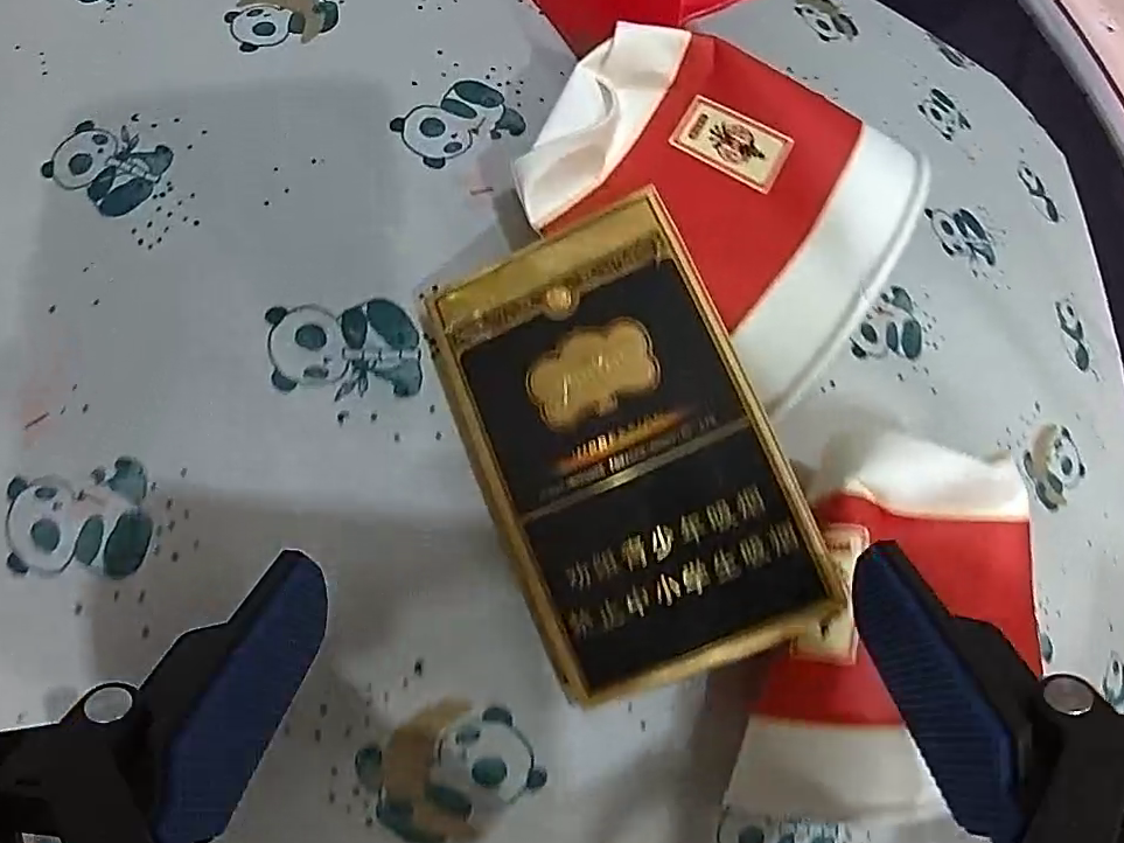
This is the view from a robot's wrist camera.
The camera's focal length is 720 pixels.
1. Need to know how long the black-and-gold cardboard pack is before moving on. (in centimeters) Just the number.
9.1
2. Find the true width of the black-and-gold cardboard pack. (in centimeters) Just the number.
5.8
